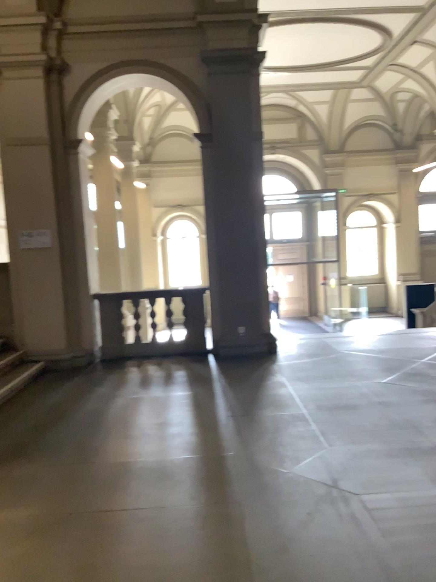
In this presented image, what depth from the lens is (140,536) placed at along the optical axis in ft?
8.78

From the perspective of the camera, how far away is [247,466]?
346cm

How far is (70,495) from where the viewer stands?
3170 millimetres

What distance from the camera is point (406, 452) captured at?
11.6 ft

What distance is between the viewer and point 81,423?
14.8 ft

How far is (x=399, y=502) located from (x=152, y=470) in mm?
1652

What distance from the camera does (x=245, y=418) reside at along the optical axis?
14.5 feet

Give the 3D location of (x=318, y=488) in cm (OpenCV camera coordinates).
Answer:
(64, 129, 308)

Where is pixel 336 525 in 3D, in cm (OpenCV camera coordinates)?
(66, 132, 268)

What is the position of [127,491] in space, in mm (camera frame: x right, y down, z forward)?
(-588, 1350, 3191)

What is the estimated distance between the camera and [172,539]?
104 inches

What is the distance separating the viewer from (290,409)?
15.0 ft

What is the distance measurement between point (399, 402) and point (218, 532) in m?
2.53

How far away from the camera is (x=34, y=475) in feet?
11.5
